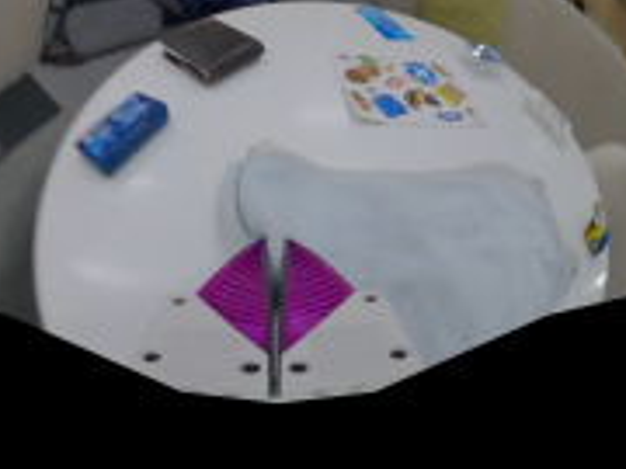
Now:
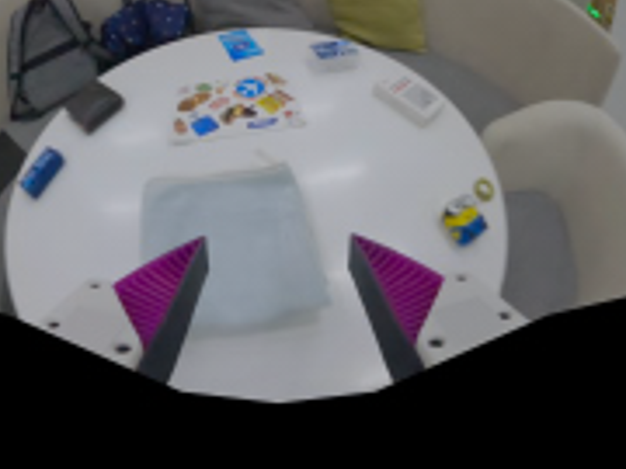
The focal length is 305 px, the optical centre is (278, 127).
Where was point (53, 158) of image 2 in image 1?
[152, 109]
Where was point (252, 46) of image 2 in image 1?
[399, 29]
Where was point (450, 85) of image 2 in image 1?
hidden
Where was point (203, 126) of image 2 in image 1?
[388, 106]
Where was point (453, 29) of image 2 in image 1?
[527, 61]
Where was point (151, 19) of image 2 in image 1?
out of view
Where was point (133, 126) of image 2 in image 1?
[287, 88]
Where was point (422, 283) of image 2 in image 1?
on the gripper
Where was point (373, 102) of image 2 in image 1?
[525, 116]
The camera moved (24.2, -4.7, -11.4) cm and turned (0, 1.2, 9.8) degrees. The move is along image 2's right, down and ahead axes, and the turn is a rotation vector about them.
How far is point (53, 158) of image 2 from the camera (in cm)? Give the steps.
Same point in image 1: (152, 109)
Lens distortion: too large to triangulate
Depth ≈ 40.2 cm
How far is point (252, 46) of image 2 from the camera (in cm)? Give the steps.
Same point in image 1: (399, 29)
Lens distortion: too large to triangulate
Depth ≈ 65.0 cm
